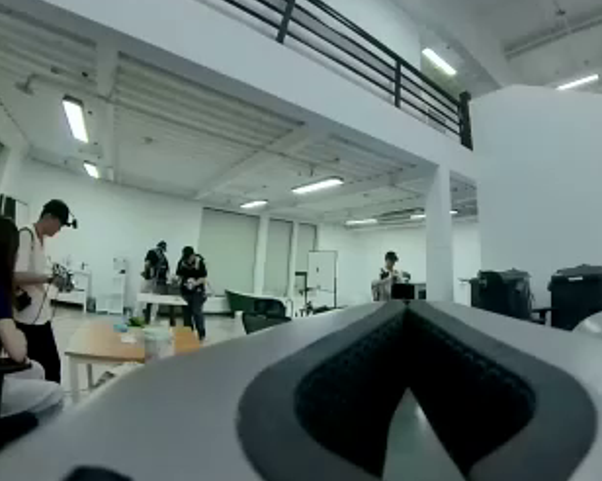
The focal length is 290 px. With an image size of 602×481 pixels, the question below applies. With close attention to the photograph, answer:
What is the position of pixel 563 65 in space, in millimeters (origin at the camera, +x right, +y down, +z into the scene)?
(6700, -4379, 4690)

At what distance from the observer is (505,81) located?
4.918 m

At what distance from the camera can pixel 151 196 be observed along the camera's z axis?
6.719m

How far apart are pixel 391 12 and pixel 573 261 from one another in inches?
172.89

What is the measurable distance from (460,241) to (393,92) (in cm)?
476.7

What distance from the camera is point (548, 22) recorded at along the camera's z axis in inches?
145.47

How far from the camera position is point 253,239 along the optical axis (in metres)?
7.593

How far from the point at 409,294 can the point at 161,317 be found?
18.001ft

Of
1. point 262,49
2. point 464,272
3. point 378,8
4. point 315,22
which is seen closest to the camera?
point 262,49

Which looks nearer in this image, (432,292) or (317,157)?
(432,292)

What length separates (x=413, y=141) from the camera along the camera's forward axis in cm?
298.8

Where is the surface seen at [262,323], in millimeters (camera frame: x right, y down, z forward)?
(-378, 797, 3026)

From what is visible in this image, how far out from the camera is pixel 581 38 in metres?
3.622

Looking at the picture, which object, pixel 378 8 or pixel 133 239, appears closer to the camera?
pixel 378 8

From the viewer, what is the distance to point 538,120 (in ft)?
9.580

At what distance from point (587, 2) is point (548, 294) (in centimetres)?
619.7

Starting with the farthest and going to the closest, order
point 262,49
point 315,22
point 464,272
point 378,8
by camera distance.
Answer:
point 464,272
point 378,8
point 315,22
point 262,49

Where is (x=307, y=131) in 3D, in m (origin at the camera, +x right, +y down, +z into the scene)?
(0.034, -1.142, 3.064)

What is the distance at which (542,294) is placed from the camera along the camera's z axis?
3.021 m

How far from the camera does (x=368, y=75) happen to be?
296.3 cm

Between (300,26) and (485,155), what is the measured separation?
3.181 metres

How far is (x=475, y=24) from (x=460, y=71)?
1.261m

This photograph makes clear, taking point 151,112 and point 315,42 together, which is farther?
point 151,112
